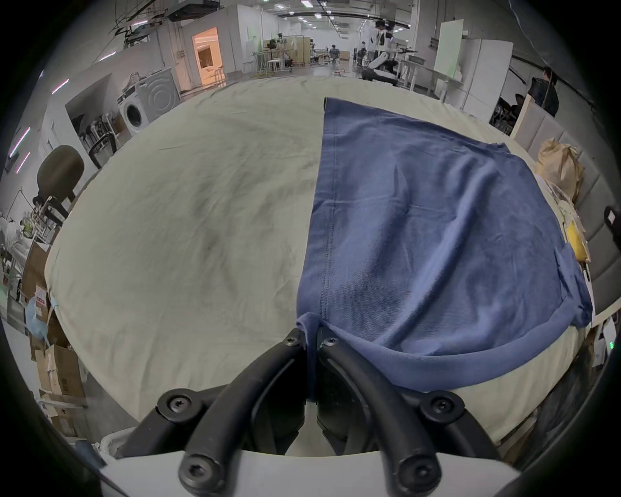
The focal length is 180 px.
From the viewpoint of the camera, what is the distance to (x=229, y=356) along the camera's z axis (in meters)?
0.102

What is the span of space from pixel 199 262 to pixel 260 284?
59 mm

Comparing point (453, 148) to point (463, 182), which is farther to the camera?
point (453, 148)

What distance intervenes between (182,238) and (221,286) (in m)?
0.070

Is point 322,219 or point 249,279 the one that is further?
point 322,219

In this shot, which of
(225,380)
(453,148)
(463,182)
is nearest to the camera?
(225,380)

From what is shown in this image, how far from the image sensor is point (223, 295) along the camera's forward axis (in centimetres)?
12.3

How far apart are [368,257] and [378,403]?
0.343 feet

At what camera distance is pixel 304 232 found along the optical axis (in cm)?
15.0

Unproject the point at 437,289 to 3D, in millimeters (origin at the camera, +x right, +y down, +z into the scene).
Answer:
(106, 33, 129)

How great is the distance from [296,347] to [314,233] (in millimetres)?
93

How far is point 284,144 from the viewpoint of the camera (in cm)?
22.4

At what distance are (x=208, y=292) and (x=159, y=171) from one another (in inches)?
9.74

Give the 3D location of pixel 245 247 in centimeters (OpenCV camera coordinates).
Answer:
(-5.3, -0.2, 14.3)

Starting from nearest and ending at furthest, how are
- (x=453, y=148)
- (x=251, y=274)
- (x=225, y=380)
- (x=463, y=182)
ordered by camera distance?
(x=225, y=380) < (x=251, y=274) < (x=463, y=182) < (x=453, y=148)

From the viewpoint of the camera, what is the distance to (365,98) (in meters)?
0.382

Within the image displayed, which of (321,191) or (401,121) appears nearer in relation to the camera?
(321,191)

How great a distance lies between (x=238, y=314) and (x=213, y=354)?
35 millimetres

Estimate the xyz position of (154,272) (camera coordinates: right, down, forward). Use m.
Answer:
(-0.146, 0.022, 0.130)

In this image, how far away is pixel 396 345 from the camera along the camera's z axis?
113 mm

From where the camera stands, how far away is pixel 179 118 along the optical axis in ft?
1.243

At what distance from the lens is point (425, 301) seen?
0.406ft

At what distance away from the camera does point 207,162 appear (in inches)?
8.26
